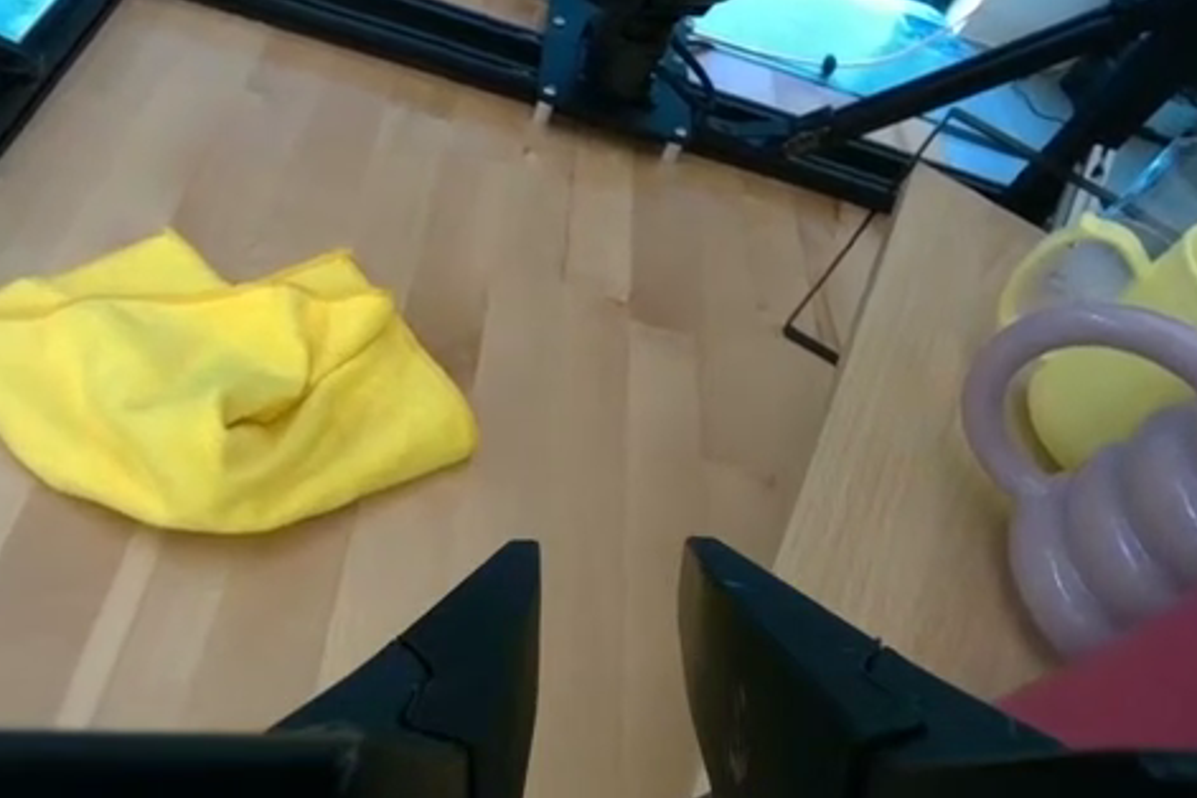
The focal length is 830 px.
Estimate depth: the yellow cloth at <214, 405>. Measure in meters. 0.348
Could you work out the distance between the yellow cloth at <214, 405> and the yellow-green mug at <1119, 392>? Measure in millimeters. 346
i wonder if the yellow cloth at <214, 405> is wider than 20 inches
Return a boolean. false
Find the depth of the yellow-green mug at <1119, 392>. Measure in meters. 0.285
